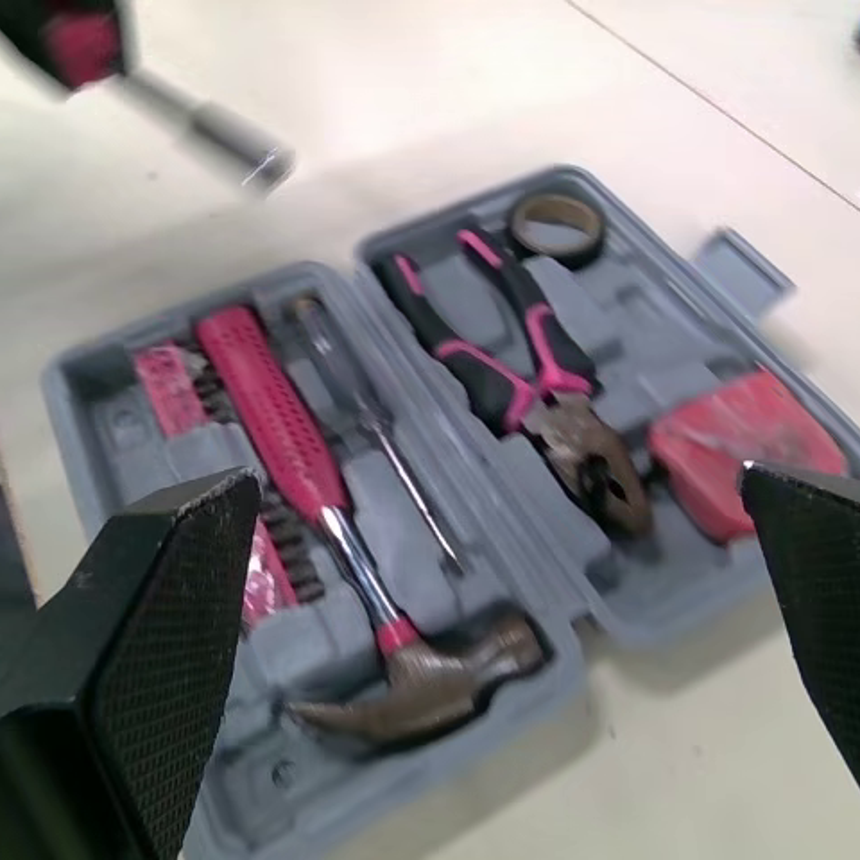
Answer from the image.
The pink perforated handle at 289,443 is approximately 2.3 centimetres in width.
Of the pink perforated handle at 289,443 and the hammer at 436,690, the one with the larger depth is the pink perforated handle.
